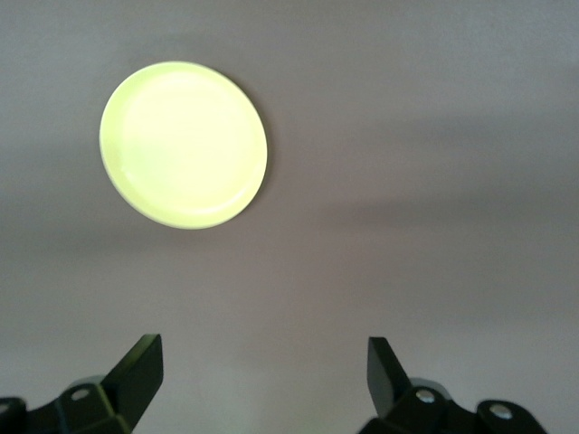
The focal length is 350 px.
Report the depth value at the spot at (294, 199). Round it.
Approximately 43 centimeters.
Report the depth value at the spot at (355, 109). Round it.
Approximately 39 centimeters.
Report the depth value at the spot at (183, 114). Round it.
Approximately 39 centimeters.
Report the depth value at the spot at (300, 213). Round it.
Approximately 44 centimeters.
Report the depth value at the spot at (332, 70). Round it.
Approximately 37 centimeters.
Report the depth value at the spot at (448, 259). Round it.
Approximately 46 centimeters.
